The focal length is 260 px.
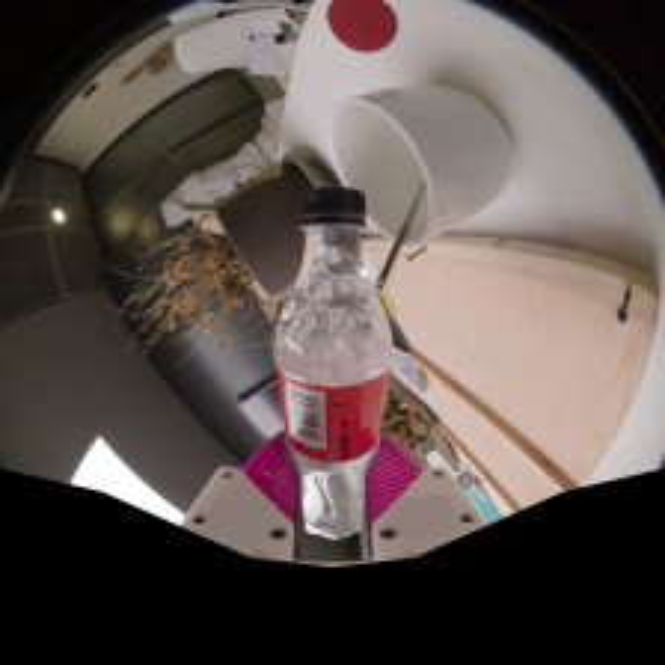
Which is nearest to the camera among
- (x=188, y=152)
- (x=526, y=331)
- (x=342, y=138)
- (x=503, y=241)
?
(x=342, y=138)

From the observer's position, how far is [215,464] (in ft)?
8.005

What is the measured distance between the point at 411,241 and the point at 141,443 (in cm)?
252.4

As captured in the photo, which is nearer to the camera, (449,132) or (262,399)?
(449,132)

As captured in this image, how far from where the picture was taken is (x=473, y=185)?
0.312 ft

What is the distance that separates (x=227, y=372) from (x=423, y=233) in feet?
9.207

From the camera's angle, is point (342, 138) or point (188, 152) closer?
point (342, 138)

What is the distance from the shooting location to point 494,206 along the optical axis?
147 mm

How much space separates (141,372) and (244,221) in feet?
8.559

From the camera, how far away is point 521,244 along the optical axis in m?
0.137

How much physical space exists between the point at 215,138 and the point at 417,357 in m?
3.155

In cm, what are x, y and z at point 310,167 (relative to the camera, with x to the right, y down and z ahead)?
(-3.9, -26.9, 36.5)

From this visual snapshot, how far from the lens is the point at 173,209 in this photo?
167.7 centimetres

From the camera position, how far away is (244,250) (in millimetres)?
392

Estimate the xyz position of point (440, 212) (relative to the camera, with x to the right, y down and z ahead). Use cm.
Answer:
(4.7, -5.2, 9.9)

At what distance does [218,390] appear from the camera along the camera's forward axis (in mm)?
2629

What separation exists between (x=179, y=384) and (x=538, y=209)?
312.1 cm

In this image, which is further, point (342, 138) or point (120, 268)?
point (120, 268)

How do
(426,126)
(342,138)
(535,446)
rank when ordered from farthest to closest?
(535,446)
(342,138)
(426,126)

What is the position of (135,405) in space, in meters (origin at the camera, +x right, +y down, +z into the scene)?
(-1.871, 0.697, 1.810)

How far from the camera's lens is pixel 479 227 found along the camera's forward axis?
17.7 centimetres

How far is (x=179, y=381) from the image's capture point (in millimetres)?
2506

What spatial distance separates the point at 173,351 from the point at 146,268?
0.982m
